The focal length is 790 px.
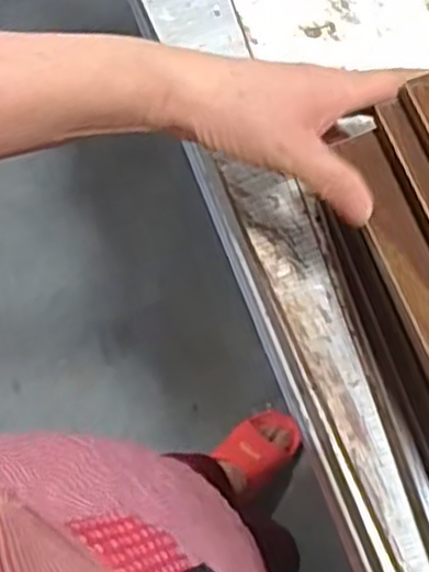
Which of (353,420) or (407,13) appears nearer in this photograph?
(353,420)

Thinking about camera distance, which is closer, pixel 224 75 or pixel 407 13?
pixel 224 75

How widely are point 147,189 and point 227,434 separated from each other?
1.567 feet

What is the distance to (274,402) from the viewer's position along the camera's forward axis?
4.397 feet

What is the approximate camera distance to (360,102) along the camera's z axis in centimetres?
37.6

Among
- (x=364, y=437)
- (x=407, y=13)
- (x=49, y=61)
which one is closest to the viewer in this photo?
(x=49, y=61)

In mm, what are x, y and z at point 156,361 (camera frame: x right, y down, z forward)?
(-99, 127, 1424)

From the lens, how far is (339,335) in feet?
1.468

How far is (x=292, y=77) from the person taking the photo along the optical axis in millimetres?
372

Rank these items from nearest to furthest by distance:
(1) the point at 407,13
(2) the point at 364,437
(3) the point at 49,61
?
(3) the point at 49,61 < (2) the point at 364,437 < (1) the point at 407,13

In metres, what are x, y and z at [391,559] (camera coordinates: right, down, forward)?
(0.090, 0.137, 0.414)

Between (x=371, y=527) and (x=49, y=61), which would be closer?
(x=49, y=61)

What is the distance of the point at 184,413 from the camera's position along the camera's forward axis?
54.22 inches

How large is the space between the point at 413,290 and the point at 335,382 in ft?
0.316

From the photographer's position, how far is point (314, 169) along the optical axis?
1.207ft

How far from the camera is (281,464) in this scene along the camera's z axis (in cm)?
127.0

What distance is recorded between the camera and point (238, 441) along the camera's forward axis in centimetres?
130.1

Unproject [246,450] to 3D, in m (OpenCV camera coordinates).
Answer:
(0.053, 0.254, 1.280)

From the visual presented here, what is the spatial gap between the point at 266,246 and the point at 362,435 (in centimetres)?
12.3

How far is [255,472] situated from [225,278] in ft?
1.183

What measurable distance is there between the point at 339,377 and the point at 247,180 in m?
0.136

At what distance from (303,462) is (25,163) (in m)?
0.773

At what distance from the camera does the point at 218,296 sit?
144.8 cm
